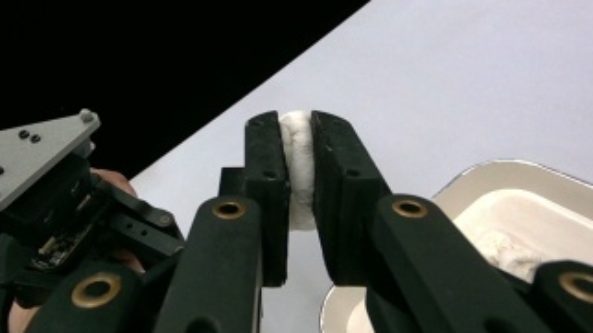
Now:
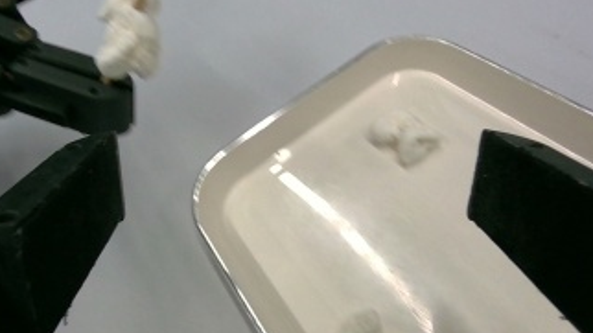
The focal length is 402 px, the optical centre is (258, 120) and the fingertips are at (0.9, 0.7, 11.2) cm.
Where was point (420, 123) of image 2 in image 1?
[519, 243]
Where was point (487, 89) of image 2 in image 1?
[581, 204]
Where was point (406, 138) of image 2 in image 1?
[505, 261]
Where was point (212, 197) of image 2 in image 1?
[335, 321]
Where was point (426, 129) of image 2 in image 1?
[524, 250]
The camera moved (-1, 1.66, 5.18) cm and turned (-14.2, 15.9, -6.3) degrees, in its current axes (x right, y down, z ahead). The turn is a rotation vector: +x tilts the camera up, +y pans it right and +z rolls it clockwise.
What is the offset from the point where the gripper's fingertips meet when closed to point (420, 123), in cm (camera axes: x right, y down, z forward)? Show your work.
Match in image 1: (519, 243)
Lens distortion: small
Corrected for the turn = (519, 243) rotated by (14.2, -15.9, 6.3) degrees = (367, 149)
Shift in x = 367 - 420 = -53 px
Pixels from centre = 367 - 258 = 109 px
Depth = (focal length * move right - pixels from centre * move ahead) / shift = (402 * (-1) - 109 * 5.18) / (-53) = (-402 - 564.62) / (-53) = -966.62 / (-53) = 18.2 cm
Right of the camera = (x - centre x) * depth / focal length = (420 - 258) * 18.2 / 402 = 7.3 cm
Down from the camera = (y - centre y) * depth / focal length = (123 - 120) * 18.2 / 402 = 0.1 cm
Offset = (right, down, depth) - fingertips = (7.3, 0.1, 18.2) - (0.9, 0.7, 11.2) = (6.4, -0.6, 7.0) cm
Between the fingers? no
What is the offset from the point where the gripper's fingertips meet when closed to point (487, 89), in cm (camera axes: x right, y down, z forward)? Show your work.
Match in image 1: (581, 204)
Lens distortion: small
Corrected for the turn = (581, 204) rotated by (14.2, -15.9, 6.3) degrees = (418, 121)
Shift in x = 418 - 487 = -69 px
Pixels from centre = 418 - 258 = 160 px
Depth = (focal length * move right - pixels from centre * move ahead) / shift = (402 * (-1) - 160 * 5.18) / (-69) = (-402 - 828.8) / (-69) = -1230.8 / (-69) = 17.8 cm
Right of the camera = (x - centre x) * depth / focal length = (487 - 258) * 17.8 / 402 = 10.1 cm
Down from the camera = (y - centre y) * depth / focal length = (89 - 120) * 17.8 / 402 = -1.4 cm
Offset = (right, down, depth) - fingertips = (10.1, -1.4, 17.8) - (0.9, 0.7, 11.2) = (9.2, -2.1, 6.6) cm
Between the fingers? no
